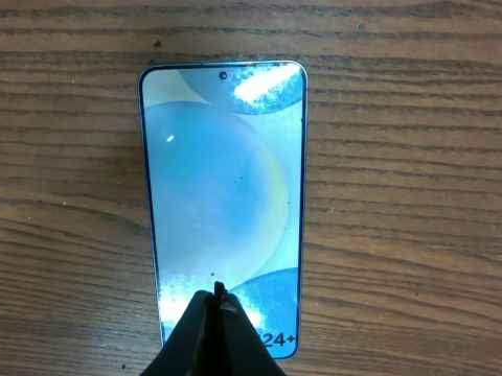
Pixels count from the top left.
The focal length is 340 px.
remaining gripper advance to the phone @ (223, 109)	8.1 centimetres.
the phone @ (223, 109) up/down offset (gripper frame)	3.8 centimetres up.
